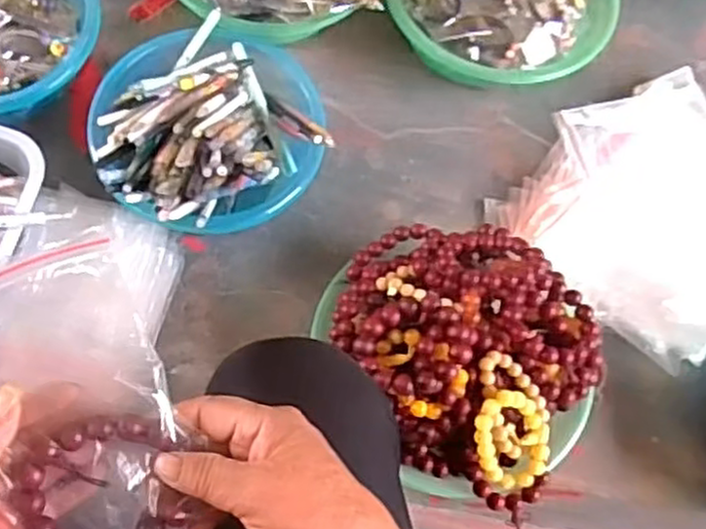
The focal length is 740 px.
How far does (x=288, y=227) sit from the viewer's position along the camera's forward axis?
763mm

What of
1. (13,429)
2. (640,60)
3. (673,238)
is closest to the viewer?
(13,429)

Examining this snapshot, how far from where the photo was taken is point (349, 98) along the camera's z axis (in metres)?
0.84

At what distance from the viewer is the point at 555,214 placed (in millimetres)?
793

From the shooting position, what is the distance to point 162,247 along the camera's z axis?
70.4cm

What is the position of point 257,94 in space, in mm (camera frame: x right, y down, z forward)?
(-100, -168, 759)

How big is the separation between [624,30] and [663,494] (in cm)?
52.8

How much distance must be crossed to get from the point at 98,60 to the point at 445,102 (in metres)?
0.39

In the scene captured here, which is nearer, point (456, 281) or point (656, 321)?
point (456, 281)

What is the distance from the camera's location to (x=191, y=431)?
352mm

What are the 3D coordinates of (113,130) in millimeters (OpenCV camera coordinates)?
(-228, -128, 685)

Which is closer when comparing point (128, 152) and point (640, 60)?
point (128, 152)

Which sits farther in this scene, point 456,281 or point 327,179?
point 327,179

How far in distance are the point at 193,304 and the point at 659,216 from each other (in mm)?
470

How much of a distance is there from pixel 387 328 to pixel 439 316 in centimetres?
4.1

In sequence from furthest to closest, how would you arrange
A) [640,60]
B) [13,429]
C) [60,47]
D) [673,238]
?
1. [640,60]
2. [673,238]
3. [60,47]
4. [13,429]

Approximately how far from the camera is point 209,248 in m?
0.74

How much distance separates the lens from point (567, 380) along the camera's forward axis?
649mm

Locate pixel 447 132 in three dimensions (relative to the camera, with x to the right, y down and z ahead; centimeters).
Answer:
(9.3, -14.0, 86.4)

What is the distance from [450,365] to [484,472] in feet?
0.32

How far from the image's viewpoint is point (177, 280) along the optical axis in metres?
0.71

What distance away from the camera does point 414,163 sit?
837 millimetres

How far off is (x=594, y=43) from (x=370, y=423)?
551 mm
